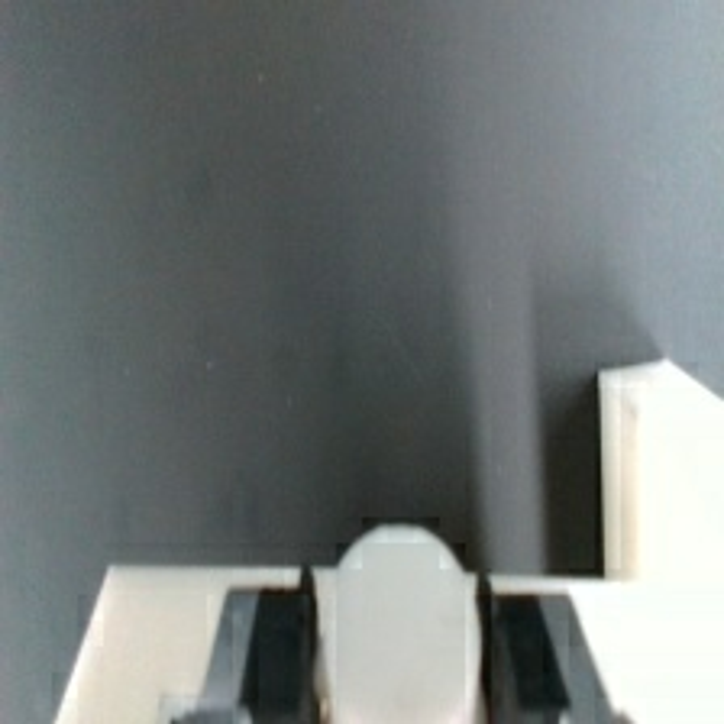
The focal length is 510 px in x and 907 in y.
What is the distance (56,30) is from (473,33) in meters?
0.130

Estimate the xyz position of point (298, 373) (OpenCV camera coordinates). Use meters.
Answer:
(-0.022, 0.003, 0.168)

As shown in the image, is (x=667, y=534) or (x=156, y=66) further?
(x=156, y=66)

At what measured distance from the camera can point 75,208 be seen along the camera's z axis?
0.168 m

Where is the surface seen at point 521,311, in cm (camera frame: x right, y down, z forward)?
(4.8, -0.8, 16.0)

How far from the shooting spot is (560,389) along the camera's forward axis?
0.161 m

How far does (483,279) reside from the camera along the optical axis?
0.159 meters

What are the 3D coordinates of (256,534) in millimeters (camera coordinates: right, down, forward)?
(-38, 35, 175)

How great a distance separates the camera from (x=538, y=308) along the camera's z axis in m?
0.159

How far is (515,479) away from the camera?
16.6 cm

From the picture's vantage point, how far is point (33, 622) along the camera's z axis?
18.7 cm

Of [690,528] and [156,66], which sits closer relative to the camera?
[690,528]

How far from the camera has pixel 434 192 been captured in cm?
15.8

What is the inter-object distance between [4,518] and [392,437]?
0.140m

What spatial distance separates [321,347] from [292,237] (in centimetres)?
2.2

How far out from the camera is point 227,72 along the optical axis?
159 millimetres

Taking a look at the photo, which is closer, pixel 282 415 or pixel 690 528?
pixel 690 528

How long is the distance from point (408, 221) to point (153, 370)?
0.090 m

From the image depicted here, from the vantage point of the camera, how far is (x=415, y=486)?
16.9cm

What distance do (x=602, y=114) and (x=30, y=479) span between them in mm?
201
